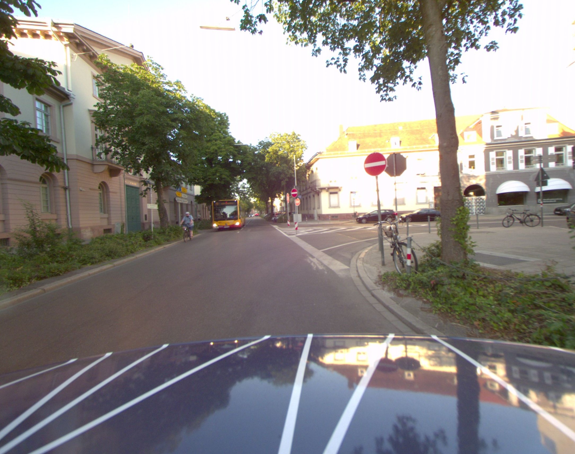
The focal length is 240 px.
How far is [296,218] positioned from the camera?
1284 inches

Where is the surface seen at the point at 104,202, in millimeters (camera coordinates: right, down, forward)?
(-13955, -1922, 19989)

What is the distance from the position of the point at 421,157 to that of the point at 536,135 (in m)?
12.4

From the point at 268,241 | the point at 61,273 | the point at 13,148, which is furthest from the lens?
the point at 268,241

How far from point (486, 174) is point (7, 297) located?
36297 millimetres

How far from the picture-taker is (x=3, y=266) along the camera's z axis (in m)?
7.81

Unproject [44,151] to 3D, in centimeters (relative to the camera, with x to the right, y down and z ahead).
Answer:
(-581, -184, 632)

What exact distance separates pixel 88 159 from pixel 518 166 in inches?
1605

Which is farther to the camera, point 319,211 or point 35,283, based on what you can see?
point 319,211

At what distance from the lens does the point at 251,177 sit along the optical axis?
32223mm

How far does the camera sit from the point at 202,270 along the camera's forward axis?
7.54 meters

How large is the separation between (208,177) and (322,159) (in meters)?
14.3

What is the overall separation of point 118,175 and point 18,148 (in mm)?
16053

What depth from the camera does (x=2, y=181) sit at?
12.9 m

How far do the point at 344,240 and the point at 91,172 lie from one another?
58.9ft

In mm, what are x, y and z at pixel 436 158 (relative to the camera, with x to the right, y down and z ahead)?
(18107, -8243, 27075)

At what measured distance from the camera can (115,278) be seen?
298 inches

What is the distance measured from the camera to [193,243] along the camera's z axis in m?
15.4

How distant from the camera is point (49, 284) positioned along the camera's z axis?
700 cm

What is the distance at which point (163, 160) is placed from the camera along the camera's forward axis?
14.4m

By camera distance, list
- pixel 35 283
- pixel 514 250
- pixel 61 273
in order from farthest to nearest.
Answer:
pixel 61 273 > pixel 35 283 > pixel 514 250

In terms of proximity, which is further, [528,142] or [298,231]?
[528,142]

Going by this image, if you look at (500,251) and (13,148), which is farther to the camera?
(500,251)
